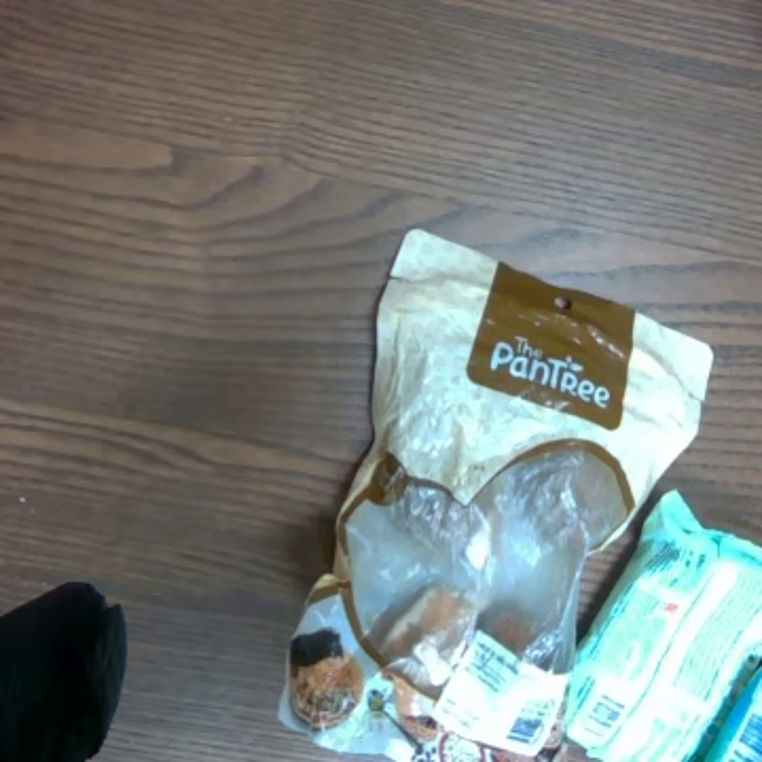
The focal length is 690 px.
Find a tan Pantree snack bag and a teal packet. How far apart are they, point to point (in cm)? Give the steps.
Tan Pantree snack bag: pixel (540, 388), depth ≈ 28.5 cm
Teal packet: pixel (686, 621), depth ≈ 30.2 cm
Offset in the image plane ≈ 12.3 cm
Depth offset = 30.2 - 28.5 = 1.7 cm
Straight-line distance = sqrt(offset in the image plane^2 + depth offset^2) = sqrt(12.3^2 + 1.7^2) = 12.4 cm
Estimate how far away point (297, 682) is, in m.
0.276
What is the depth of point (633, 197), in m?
0.323
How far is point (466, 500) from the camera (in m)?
0.283
